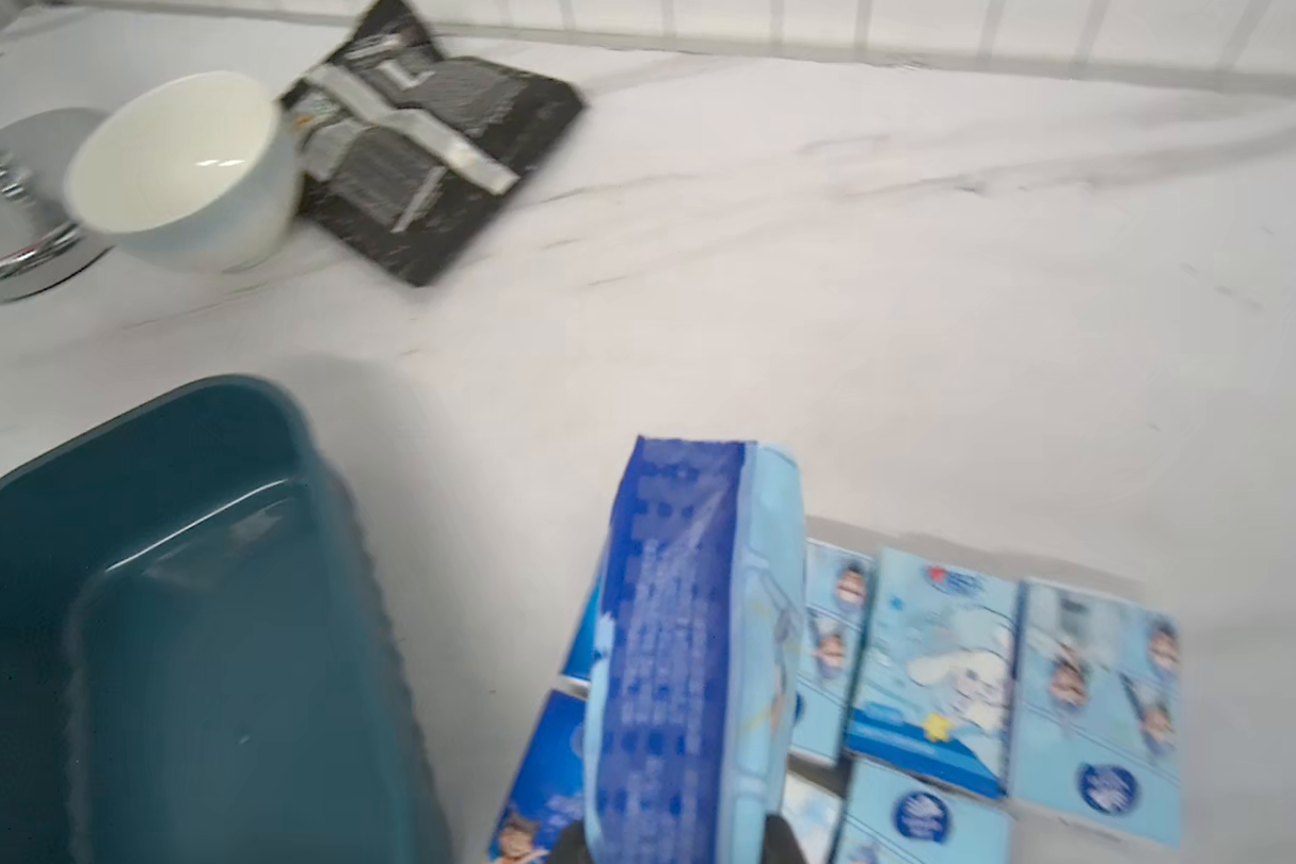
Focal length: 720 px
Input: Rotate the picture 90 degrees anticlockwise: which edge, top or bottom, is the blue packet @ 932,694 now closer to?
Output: top
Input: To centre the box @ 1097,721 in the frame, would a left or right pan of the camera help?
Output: right
